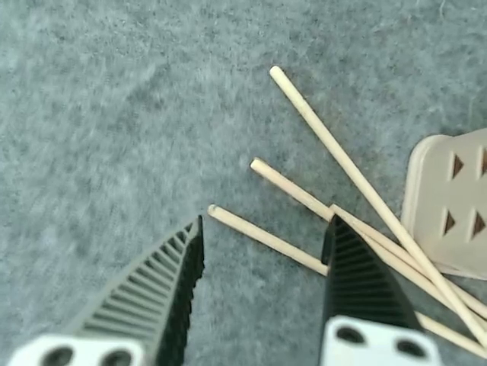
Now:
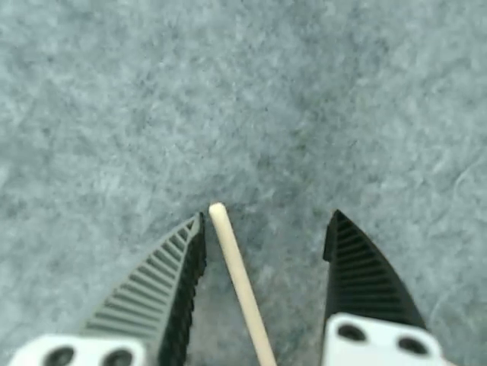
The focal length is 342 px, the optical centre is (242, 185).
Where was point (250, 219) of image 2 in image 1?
[307, 83]
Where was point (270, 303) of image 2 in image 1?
[345, 136]
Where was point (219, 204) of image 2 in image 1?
[282, 78]
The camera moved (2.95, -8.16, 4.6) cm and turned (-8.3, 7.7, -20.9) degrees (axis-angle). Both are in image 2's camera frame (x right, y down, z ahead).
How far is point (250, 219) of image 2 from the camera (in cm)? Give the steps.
Same point in image 1: (307, 83)
Lens distortion: small
Corrected for the turn = (307, 83) rotated by (8.3, -7.7, 20.9) degrees = (305, 54)
Parallax in y = 54 − 219 = -165 px
Pixels from centre = 54 − 185 = -131 px
Depth = (focal length × move down − pixels from centre × move ahead) ÷ parallax = (342 × (-8.16) − (-131) × 4.6) ÷ (-165) = (-2790.72 − (-602.6)) ÷ (-165) = -2188.12 ÷ (-165) = 13.3 cm
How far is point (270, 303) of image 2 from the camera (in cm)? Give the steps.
Same point in image 1: (345, 136)
Lens distortion: small
Corrected for the turn = (345, 136) rotated by (8.3, -7.7, 20.9) degrees = (319, 120)
Parallax in y = 120 − 303 = -183 px
Pixels from centre = 120 − 185 = -65 px
Depth = (focal length × move down − pixels from centre × move ahead) ÷ parallax = (342 × (-8.16) − (-65) × 4.6) ÷ (-183) = (-2790.72 − (-299)) ÷ (-183) = -2491.72 ÷ (-183) = 13.6 cm
